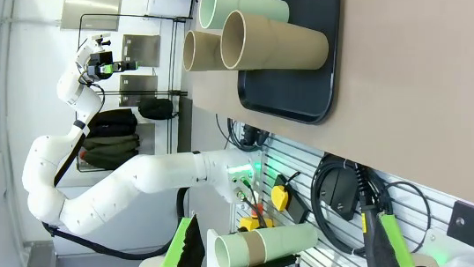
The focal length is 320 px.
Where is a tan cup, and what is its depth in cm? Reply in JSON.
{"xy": [256, 41], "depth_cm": 42.3}
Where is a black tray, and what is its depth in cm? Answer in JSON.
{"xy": [298, 96], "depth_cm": 58.1}
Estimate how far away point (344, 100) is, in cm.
48.5
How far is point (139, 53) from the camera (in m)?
3.927
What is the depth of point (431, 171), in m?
0.360
